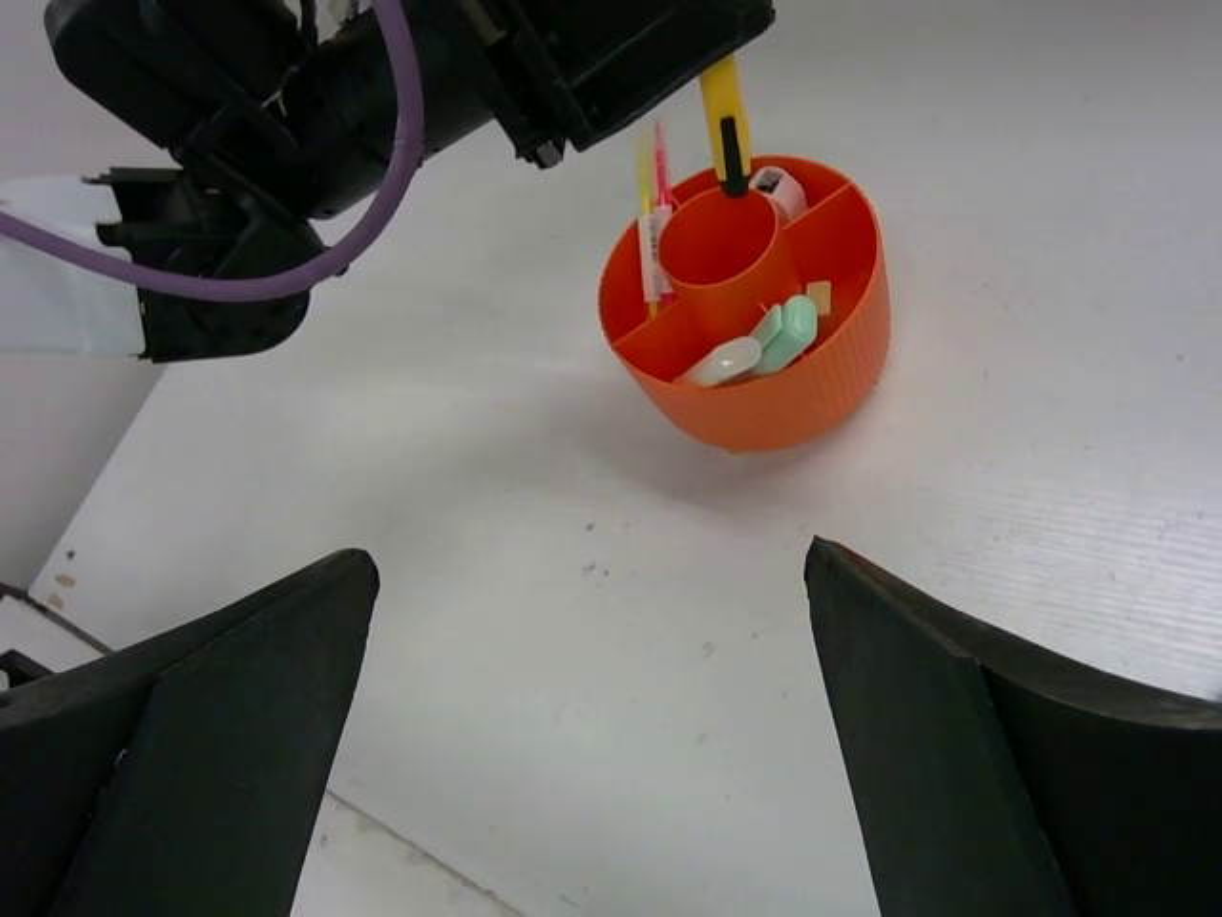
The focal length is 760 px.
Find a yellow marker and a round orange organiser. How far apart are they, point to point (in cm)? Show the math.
Yellow marker: pixel (718, 81), depth ≈ 29.8 cm
Round orange organiser: pixel (722, 291), depth ≈ 35.6 cm
Difference in the image plane ≈ 7.1 cm
Depth difference = 35.6 − 29.8 = 5.8 cm
Total distance = √(difference in the image plane² + depth difference²) = √(7.1² + 5.8²) = 9.2 cm
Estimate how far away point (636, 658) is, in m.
0.420
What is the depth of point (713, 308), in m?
0.367
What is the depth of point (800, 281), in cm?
39.7
